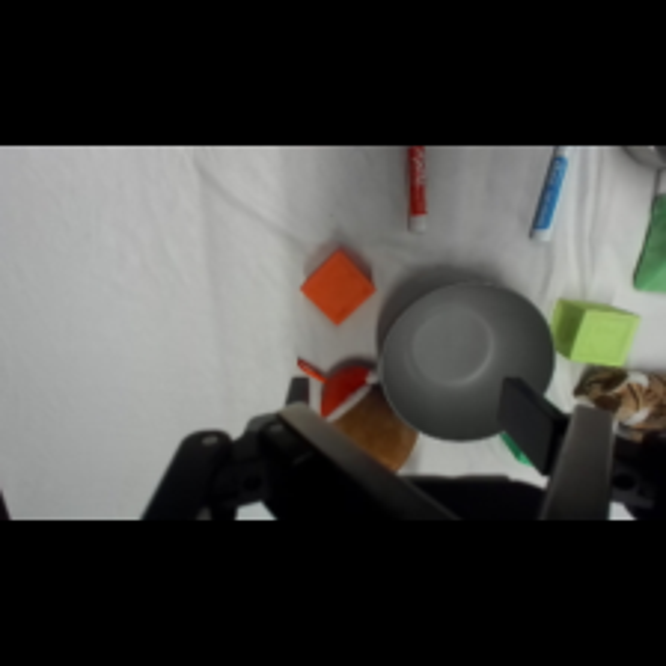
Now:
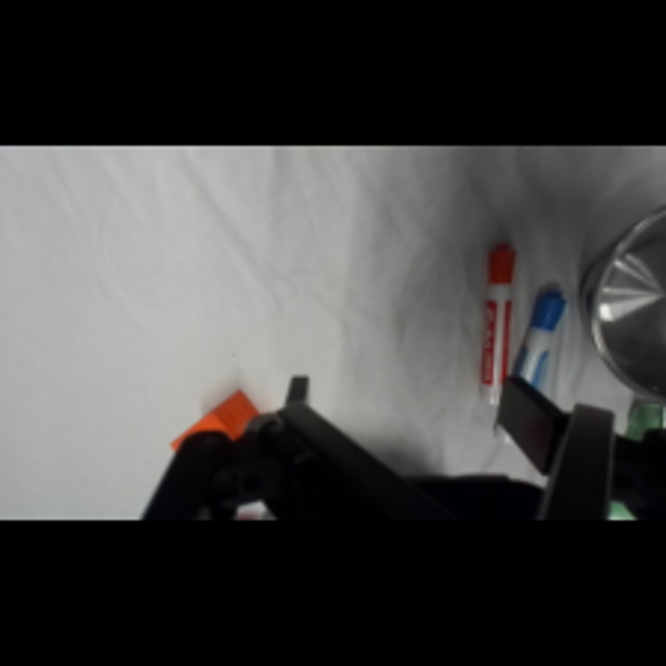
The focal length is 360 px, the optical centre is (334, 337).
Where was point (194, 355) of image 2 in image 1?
[296, 222]
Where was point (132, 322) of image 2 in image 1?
[233, 200]
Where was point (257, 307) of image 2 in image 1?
[352, 167]
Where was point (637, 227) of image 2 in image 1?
out of view
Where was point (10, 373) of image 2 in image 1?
[105, 273]
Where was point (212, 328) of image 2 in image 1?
[311, 193]
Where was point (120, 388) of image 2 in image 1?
[224, 267]
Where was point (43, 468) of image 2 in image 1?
[147, 364]
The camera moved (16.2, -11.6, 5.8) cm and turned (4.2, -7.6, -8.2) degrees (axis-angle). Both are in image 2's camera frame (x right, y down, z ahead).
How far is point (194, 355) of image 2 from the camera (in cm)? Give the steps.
Same point in image 1: (296, 222)
Lens distortion: small
With the camera's turn undone = (296, 222) rotated by (-4.2, 7.6, 8.2) degrees = (359, 250)
Shift in x = 359 - 194 = 165 px
Pixels from centre = 359 - 334 = 25 px
Depth = (focal length * move right - pixels from centre * move ahead) / shift = (360 * 16.2 - 25 * 5.8) / 165 = (5832 - 145) / 165 = 5687 / 165 = 34.5 cm
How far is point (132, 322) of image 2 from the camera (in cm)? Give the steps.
Same point in image 1: (233, 200)
Lens distortion: small
With the camera's turn undone = (233, 200) rotated by (-4.2, 7.6, 8.2) degrees = (302, 223)
Shift in x = 302 - 132 = 170 px
Pixels from centre = 302 - 334 = -32 px
Depth = (focal length * move right - pixels from centre * move ahead) / shift = (360 * 16.2 - (-32) * 5.8) / 170 = (5832 - (-185.6)) / 170 = 6017.6 / 170 = 35.4 cm
